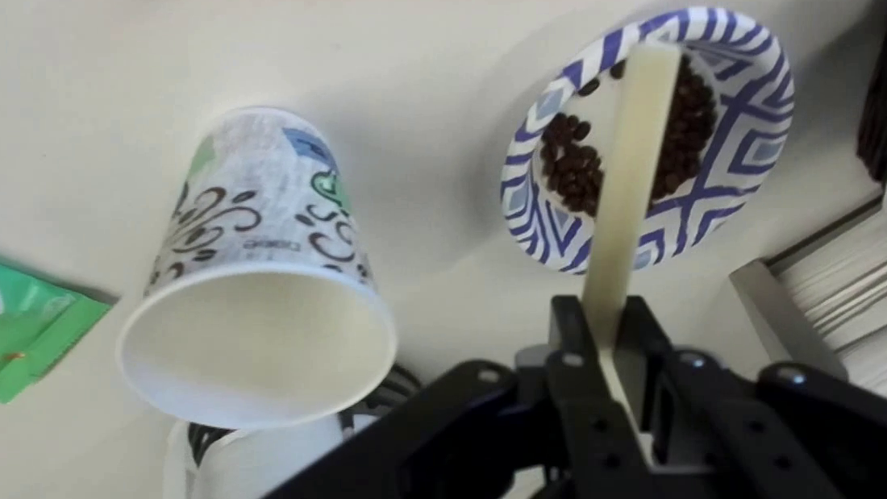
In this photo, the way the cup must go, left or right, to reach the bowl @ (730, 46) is right.
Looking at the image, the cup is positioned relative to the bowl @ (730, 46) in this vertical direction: down.
